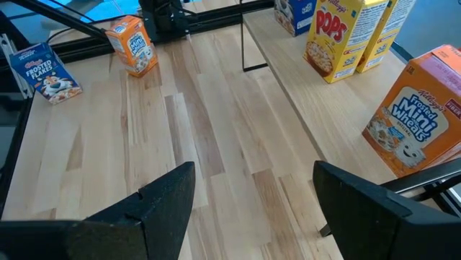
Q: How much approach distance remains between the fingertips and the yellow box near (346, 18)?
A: I'd say 20.8cm.
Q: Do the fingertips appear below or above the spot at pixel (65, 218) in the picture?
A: The fingertips appear above the spot at pixel (65, 218) in the picture.
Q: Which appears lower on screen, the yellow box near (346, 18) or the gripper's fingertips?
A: In the shot, the gripper's fingertips appear lower than the yellow box near (346, 18).
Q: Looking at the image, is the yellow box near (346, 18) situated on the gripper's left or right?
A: Confirmed: right.
